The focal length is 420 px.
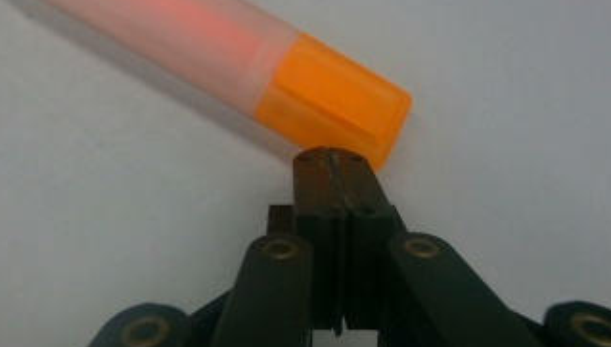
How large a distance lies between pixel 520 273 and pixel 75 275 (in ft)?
0.396

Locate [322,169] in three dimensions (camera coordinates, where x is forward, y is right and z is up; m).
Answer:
(0.088, 0.004, 0.001)

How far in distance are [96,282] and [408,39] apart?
4.54 inches

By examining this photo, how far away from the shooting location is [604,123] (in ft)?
0.472

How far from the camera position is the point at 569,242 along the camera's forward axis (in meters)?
0.130

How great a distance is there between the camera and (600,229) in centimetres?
13.4

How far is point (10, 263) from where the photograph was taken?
9.7 centimetres

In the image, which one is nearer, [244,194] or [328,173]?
[328,173]

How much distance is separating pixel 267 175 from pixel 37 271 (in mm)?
61

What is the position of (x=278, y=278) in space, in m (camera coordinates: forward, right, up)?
(0.065, -0.004, -0.016)

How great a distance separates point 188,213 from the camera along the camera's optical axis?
108 millimetres

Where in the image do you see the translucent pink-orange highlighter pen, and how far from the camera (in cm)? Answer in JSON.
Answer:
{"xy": [202, 48], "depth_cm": 10.6}

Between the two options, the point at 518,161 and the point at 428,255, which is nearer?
the point at 428,255

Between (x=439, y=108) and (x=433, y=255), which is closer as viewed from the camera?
(x=433, y=255)

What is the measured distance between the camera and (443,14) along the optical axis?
0.461 feet

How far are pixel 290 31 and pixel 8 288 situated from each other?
9.5 centimetres

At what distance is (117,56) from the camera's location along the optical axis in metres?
0.114

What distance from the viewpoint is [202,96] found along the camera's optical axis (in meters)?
0.116
